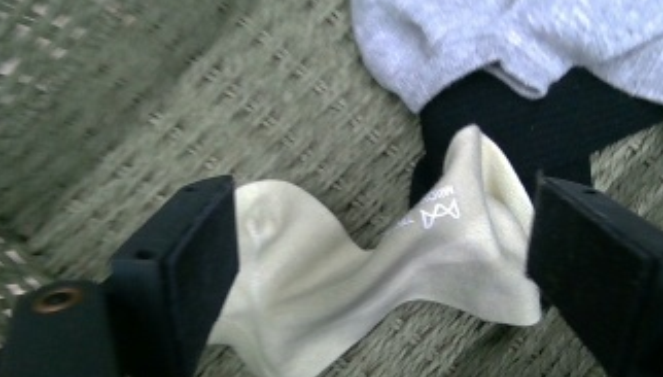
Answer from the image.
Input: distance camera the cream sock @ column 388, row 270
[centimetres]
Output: 13.9
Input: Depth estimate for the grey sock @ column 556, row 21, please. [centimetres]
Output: 16.2
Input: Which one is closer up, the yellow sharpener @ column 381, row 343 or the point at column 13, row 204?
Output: yellow sharpener not found
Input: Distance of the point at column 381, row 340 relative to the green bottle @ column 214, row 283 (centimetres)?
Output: can't see any green bottle
